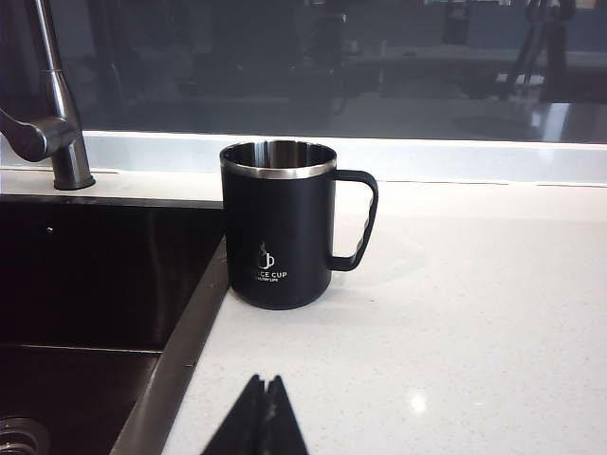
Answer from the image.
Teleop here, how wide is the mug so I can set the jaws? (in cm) 11.1
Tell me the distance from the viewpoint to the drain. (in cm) 22.7
